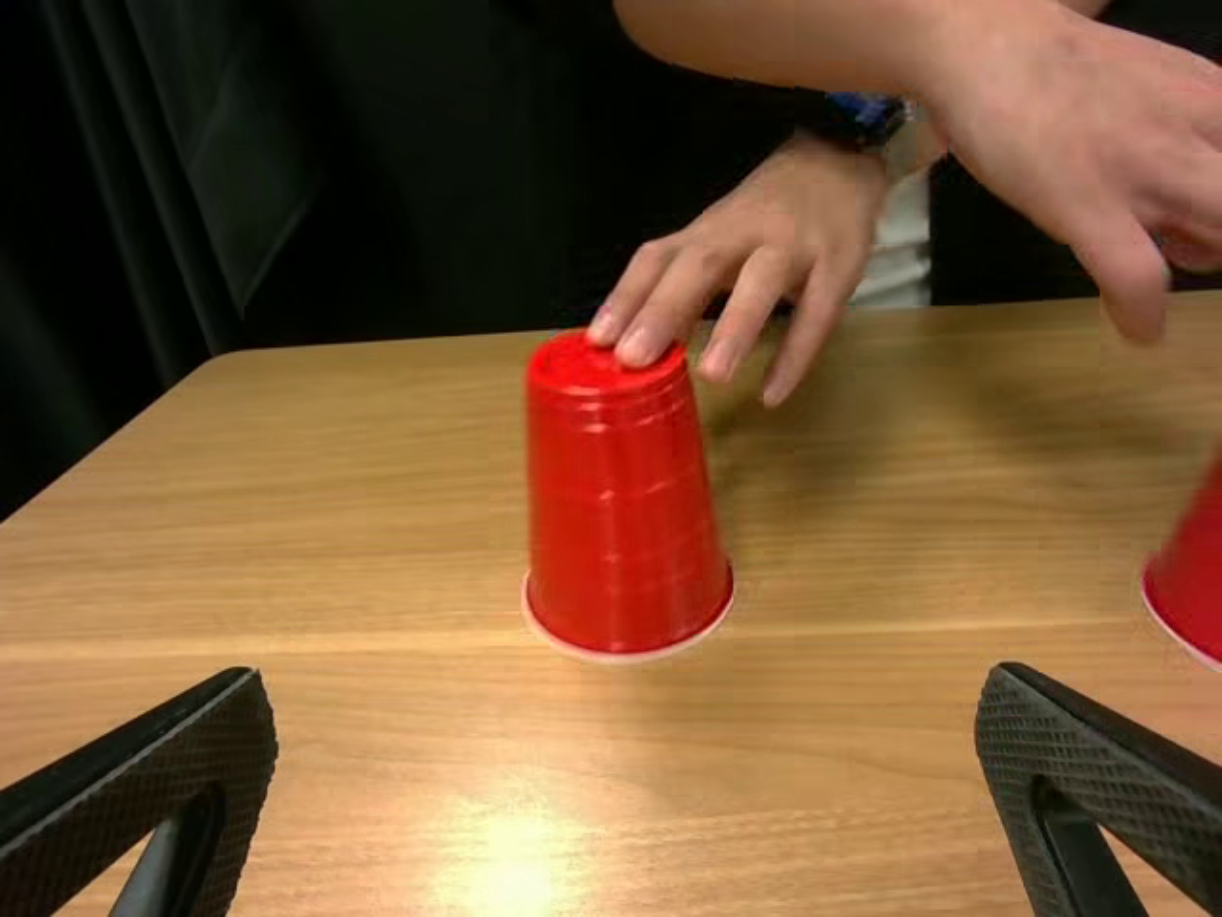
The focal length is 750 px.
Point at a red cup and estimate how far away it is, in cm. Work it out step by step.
Position in the image: (631, 581)
Edges: (531, 494), (710, 497)
Size in pixels = √((710 - 531)² + (497 - 494)²) = 179 px
Actual size ≈ 7.0 cm
Distance = focal length × actual size / size in pixels = 750 × 7.0 / 179 = 29.3 cm
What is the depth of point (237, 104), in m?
0.615
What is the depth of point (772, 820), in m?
0.239
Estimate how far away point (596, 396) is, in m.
0.255
